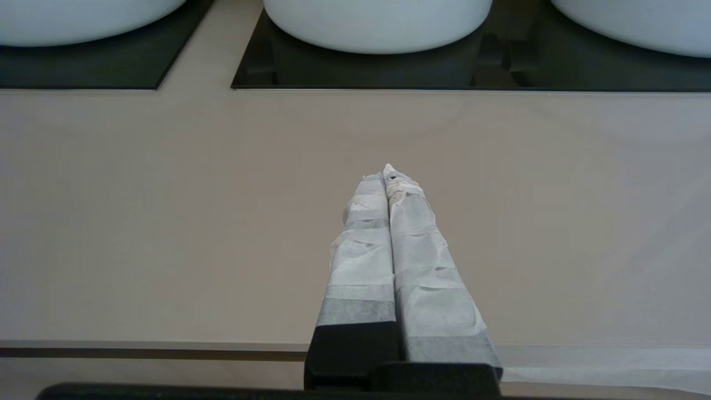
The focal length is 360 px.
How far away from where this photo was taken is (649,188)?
11.55 inches

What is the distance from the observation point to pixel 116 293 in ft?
0.814

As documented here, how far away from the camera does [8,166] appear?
1.071 feet

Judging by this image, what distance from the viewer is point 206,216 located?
28.7cm

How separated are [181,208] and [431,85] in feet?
0.902

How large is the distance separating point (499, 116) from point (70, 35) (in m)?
0.515

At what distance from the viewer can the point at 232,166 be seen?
32.0 centimetres

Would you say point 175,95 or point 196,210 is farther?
point 175,95

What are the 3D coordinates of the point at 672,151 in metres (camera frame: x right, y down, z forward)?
(0.283, -0.044, 0.317)

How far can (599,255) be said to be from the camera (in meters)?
0.257

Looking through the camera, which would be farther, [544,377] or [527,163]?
[527,163]

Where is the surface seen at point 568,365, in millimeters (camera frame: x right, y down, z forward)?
(126, 98, 212)

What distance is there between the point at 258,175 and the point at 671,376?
1.038ft

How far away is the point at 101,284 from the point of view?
0.252m

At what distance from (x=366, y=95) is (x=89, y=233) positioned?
0.278m

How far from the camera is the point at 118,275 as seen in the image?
0.842 ft

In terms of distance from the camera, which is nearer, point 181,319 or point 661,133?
point 181,319
